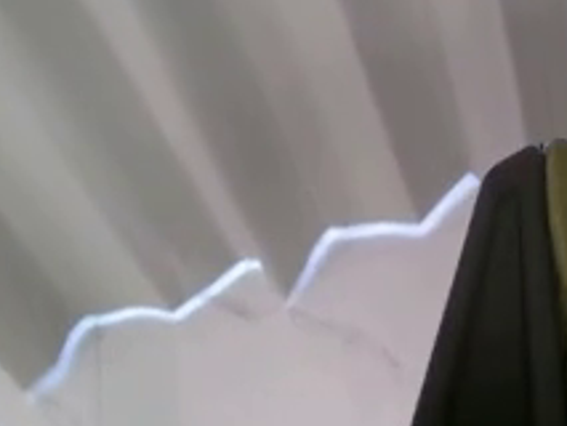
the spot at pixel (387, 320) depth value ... 1.3 meters
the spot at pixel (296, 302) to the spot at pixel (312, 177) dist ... 0.2 meters
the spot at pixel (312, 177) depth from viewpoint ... 1.4 meters
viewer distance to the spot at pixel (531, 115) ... 1.3 meters
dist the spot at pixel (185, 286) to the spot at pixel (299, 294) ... 0.2 meters
